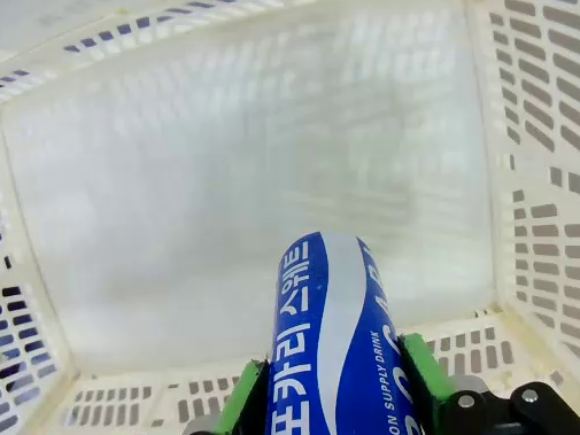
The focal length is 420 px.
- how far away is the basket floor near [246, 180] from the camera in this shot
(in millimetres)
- 268 mm
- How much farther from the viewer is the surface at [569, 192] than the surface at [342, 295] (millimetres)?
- 29 mm
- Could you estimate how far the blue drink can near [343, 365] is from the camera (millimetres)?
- 114 mm
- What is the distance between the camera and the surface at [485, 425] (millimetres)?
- 87 mm
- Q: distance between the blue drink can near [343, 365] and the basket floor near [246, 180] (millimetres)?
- 173 mm
